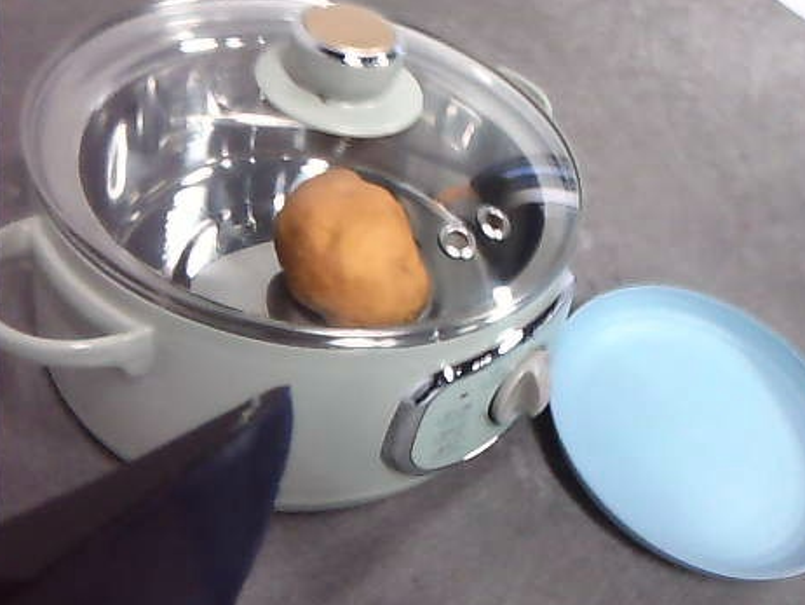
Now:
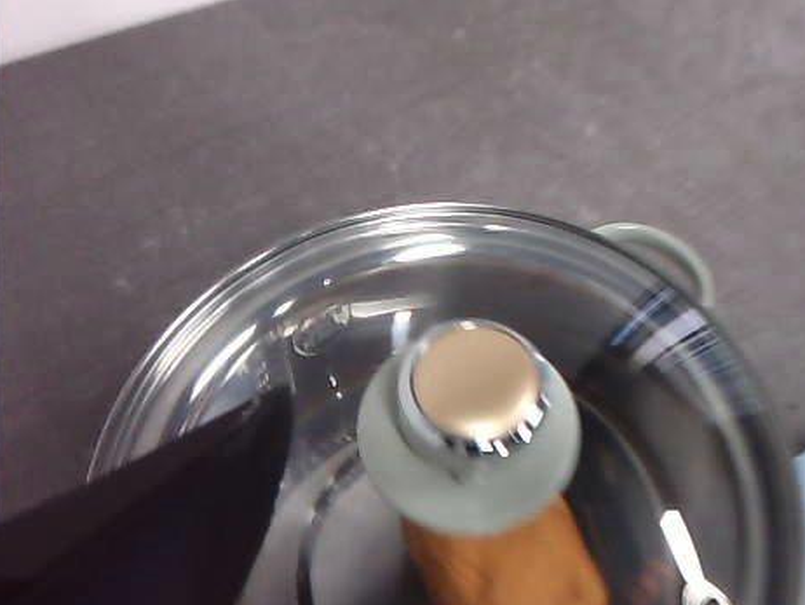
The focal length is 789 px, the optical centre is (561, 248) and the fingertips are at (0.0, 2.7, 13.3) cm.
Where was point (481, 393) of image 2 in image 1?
[353, 39]
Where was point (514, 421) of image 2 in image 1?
[372, 56]
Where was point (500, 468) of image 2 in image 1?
[355, 103]
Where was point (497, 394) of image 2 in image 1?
[363, 39]
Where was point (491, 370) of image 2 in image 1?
[362, 33]
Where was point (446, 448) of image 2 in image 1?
[321, 57]
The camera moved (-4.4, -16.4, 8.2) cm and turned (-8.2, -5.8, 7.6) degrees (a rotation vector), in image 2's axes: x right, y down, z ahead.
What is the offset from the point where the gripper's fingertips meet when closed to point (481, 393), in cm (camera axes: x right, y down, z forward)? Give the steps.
Same point in image 1: (353, 39)
Lens distortion: small
Corrected for the turn = (353, 39) rotated by (8.2, 5.8, -7.6) degrees = (395, -55)
Disparity in y = -55 - 393 = -448 px
Pixels from centre = -55 - 248 = -303 px
Depth = (focal length · move down - pixels from centre · move ahead) / disparity = (789 · (-16.4) - (-303) · 8.2) / (-448) = (-12939.6 - (-2484.6)) / (-448) = -10455 / (-448) = 23.3 cm
Right of the camera = (x - centre x) · depth / focal length = (481 - 561) · 23.3 / 789 = -2.4 cm
Down from the camera = (y - centre y) · depth / focal length = (393 - 248) · 23.3 / 789 = 4.3 cm
Offset = (right, down, depth) - fingertips = (-2.4, 4.3, 23.3) - (0.0, 2.7, 13.3) = (-2.4, 1.6, 10.0) cm
Would closing now pinch that exact spot? no
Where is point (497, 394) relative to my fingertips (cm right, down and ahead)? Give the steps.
Same point in image 1: (363, 39)
Lens distortion: small
Corrected for the turn = (363, 39) rotated by (8.2, 5.8, -7.6) degrees = (405, -57)
Disparity in y = -57 - 394 = -451 px
Pixels from centre = -57 - 248 = -305 px
Depth = (focal length · move down - pixels from centre · move ahead) / disparity = (789 · (-16.4) - (-305) · 8.2) / (-451) = (-12939.6 - (-2501)) / (-451) = -10438.6 / (-451) = 23.1 cm
Right of the camera = (x - centre x) · depth / focal length = (497 - 561) · 23.1 / 789 = -1.9 cm
Down from the camera = (y - centre y) · depth / focal length = (394 - 248) · 23.1 / 789 = 4.3 cm
Offset = (right, down, depth) - fingertips = (-1.9, 4.3, 23.1) - (0.0, 2.7, 13.3) = (-1.9, 1.6, 9.8) cm
Would closing now pinch that exact spot? no
